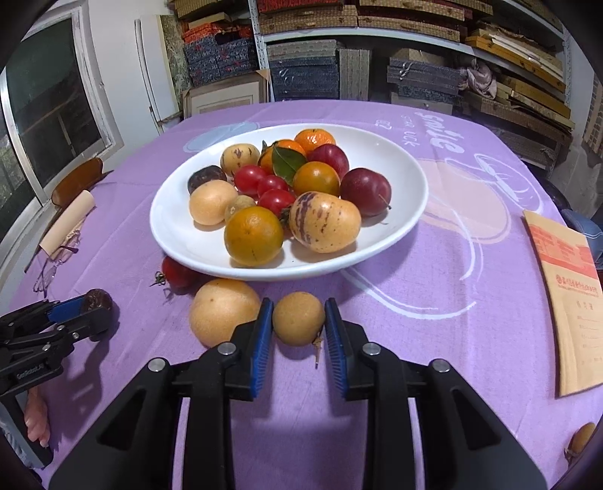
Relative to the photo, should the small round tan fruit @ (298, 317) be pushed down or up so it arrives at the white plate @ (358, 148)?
up
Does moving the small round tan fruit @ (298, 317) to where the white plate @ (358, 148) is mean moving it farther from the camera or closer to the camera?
farther
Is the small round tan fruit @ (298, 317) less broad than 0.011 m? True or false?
false
